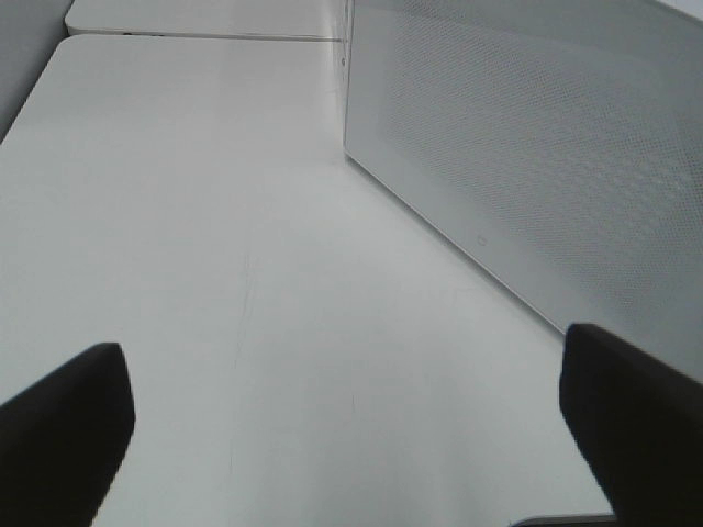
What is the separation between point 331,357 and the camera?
1.314 feet

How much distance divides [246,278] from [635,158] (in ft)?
0.96

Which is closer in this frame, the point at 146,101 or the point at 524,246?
the point at 524,246

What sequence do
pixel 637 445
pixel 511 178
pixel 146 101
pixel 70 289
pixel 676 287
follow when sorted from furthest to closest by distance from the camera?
pixel 146 101, pixel 70 289, pixel 511 178, pixel 676 287, pixel 637 445

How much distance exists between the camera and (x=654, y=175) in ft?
0.99

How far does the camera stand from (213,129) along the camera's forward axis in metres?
0.57

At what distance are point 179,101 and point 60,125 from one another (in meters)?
0.12

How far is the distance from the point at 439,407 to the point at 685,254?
0.595 ft

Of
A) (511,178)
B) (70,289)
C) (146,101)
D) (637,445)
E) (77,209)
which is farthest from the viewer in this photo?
(146,101)

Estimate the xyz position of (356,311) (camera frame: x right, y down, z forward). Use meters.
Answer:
(0.006, 0.057, 0.429)

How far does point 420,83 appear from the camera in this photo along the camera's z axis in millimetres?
412

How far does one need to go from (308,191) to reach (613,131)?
28.0 cm

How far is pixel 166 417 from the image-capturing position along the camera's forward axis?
1.202 feet

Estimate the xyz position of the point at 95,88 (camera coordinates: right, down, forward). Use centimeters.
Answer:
(-28.3, -16.8, 60.9)

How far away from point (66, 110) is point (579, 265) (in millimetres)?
525

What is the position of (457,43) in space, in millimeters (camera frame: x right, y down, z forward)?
(73, -132, 367)

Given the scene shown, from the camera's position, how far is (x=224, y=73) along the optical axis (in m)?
0.64

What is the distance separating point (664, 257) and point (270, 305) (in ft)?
0.89

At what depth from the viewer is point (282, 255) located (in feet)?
1.52

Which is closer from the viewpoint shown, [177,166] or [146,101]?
[177,166]

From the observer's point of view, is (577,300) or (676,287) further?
(577,300)

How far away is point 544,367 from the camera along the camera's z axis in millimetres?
404

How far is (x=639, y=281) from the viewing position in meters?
0.34
